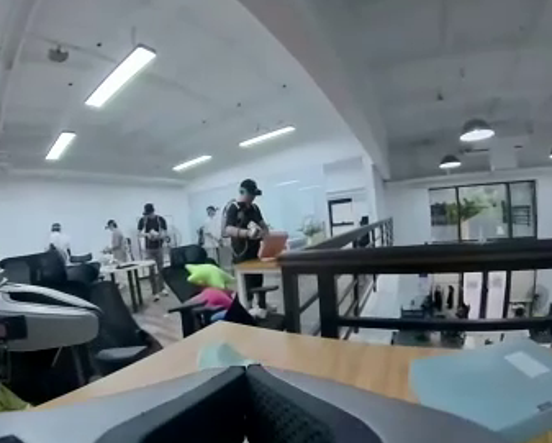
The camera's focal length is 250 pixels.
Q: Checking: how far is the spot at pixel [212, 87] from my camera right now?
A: 4.17 m.
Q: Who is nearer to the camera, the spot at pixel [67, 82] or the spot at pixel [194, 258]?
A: The spot at pixel [194, 258].
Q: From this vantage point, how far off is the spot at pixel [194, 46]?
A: 3.03 m.
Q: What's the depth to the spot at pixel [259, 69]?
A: 3.88 m.
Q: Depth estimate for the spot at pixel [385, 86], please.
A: 4.27 m.
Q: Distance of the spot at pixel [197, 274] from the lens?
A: 1.70 m.
